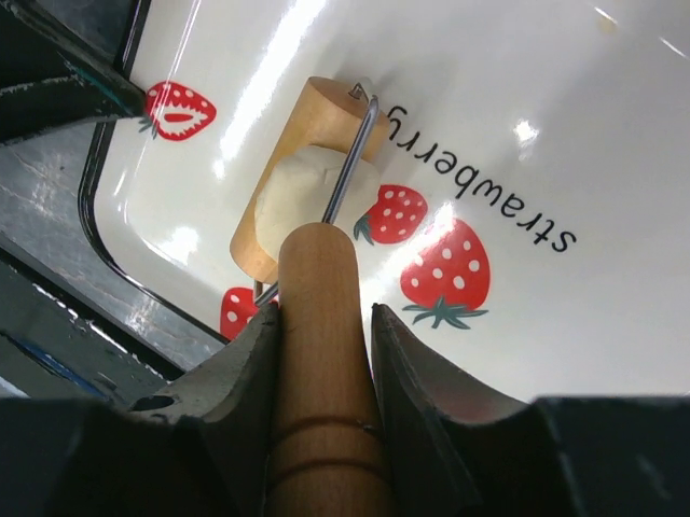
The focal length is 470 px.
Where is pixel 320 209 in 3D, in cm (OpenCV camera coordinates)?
(-1.0, -2.0, 19.2)

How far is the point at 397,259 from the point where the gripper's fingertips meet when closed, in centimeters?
10.3

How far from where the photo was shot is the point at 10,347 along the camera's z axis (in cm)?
35.7

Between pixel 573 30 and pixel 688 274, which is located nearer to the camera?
pixel 573 30

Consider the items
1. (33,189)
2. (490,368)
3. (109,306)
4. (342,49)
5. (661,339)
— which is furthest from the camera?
(109,306)

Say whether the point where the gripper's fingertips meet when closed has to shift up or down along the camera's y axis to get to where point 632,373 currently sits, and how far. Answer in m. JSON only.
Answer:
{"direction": "down", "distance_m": 0.041}

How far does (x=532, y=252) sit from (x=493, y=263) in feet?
0.061

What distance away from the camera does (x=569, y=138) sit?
7.91 inches

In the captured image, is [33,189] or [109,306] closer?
[33,189]

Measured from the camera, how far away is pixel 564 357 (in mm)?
247

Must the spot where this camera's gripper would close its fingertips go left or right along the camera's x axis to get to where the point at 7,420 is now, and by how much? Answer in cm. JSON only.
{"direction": "left", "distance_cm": 2.0}

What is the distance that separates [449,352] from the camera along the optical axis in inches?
10.36

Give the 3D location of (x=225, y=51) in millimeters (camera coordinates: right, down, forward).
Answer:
(-56, -98, 219)

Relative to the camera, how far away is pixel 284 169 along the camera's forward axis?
18.9 centimetres

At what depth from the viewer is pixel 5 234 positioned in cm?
31.0

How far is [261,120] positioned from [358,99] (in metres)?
0.059

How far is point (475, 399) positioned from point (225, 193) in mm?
206

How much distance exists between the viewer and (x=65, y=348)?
0.344 m

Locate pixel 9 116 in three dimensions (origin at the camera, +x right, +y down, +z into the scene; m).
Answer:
(-0.146, -0.062, 0.198)

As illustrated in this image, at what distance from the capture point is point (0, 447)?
0.103 ft

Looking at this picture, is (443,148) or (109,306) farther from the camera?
(109,306)

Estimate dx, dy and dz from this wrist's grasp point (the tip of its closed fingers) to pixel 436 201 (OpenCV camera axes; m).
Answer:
(0.048, -0.045, 0.078)

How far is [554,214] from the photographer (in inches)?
8.52

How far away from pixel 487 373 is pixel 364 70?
174mm

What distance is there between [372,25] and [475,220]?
3.94 inches

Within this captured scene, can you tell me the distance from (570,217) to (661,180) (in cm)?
3.7

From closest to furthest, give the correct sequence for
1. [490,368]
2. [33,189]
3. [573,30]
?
1. [573,30]
2. [490,368]
3. [33,189]
